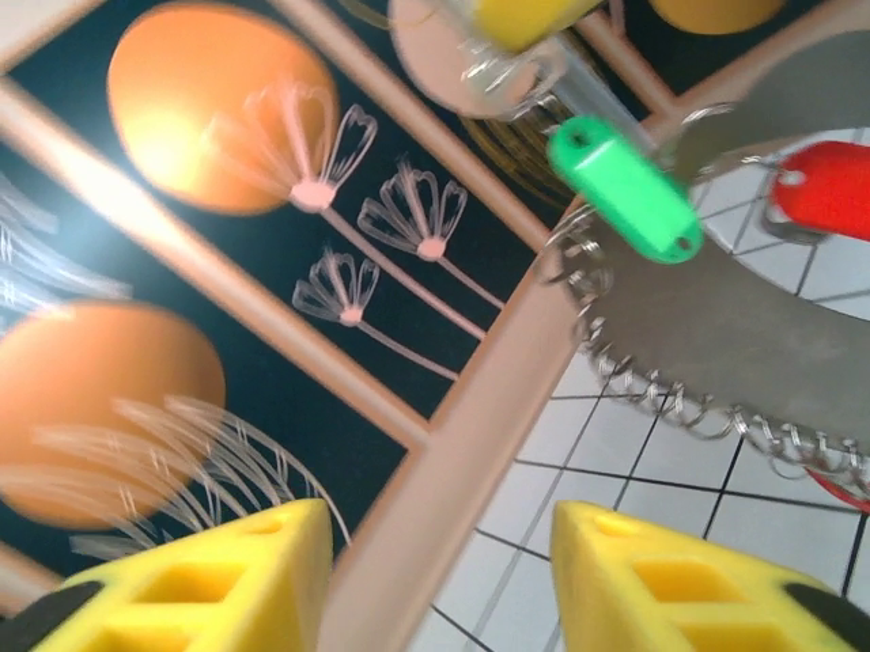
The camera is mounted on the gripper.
how far the green tag near (624, 189) from gripper fingers
Answer in a sentence. Answer: From the fingertips, the distance to the green tag near (624, 189) comes to 0.098 m.
With depth held fixed, what translation aligns the gripper with the red tag near (823, 189)? Answer in a sentence. Answer: The planar move that aligns the end effector with the red tag near (823, 189) is 0.101 m right and 0.043 m up.
How far is it, along the gripper's heading, from the fingertips to the red tag near (823, 189)? Answer in a sentence. Answer: In the gripper's forward direction, the gap from the tips to the red tag near (823, 189) measures 0.073 m.
